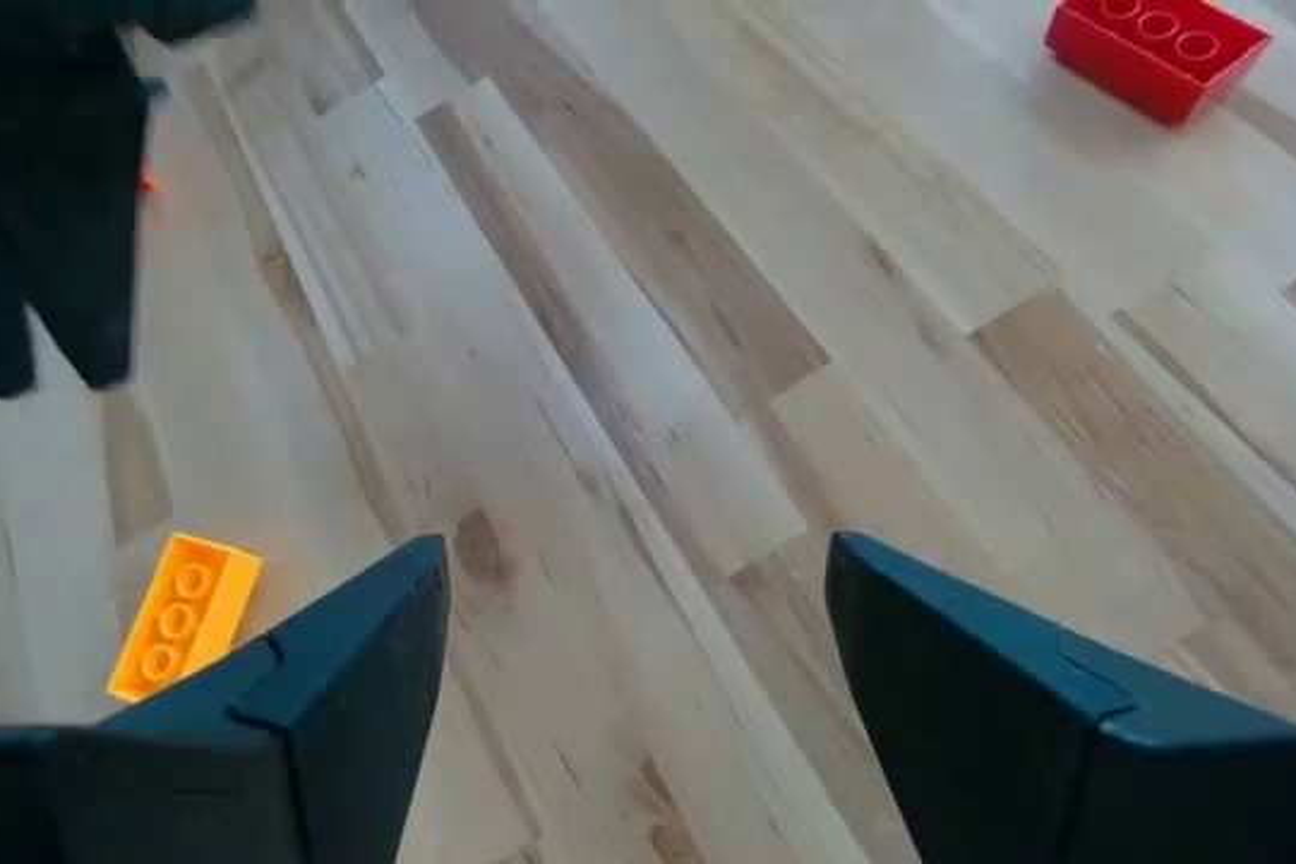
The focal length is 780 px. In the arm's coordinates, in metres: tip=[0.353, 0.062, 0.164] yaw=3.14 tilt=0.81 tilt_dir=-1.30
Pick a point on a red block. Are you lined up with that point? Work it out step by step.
Red block: pixel (1162, 51)
Spot straight below the gripper: (746, 690)
Offset right in the picture ≈ 0.174 m
Offset up in the picture ≈ 0.219 m
Picture right, in the arm's axes = (cos(yaw), sin(yaw)) = (cos(3.14), sin(3.14)) = (-1.000, 0.002)
Picture up, in the arm's axes = (-sin(yaw), cos(yaw)) = (-0.002, -1.000)
Move = offset right × picture right + offset up × picture up = 0.174 × (-1.000, 0.002) + 0.219 × (-0.002, -1.000) = (-0.174, -0.219) m
Target = tip + move = (0.353, 0.062) + (-0.174, -0.219) = (0.179, -0.157) m
Distance to move = √((-0.174)² + (-0.219)²) = 0.280 m
Lined up (within 0.02 m)? 0.280 ≥ 0.02, so no
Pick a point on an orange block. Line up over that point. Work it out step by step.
Orange block: pixel (207, 572)
Spot straight below the gripper: (746, 690)
Offset right in the picture ≈ -0.201 m
Offset up in the picture ≈ 0.047 m
Picture right, in the arm's axes = (cos(yaw), sin(yaw)) = (cos(3.14), sin(3.14)) = (-1.000, 0.002)
Picture up, in the arm's axes = (-sin(yaw), cos(yaw)) = (-0.002, -1.000)
Move = offset right × picture right + offset up × picture up = -0.201 × (-1.000, 0.002) + 0.047 × (-0.002, -1.000) = (0.201, -0.047) m
Target = tip + move = (0.353, 0.062) + (0.201, -0.047) = (0.554, 0.015) m
Distance to move = √(0.201² + (-0.047)²) = 0.206 m
Lined up to begin with (within 0.02 m)? 0.206 ≥ 0.02, so no
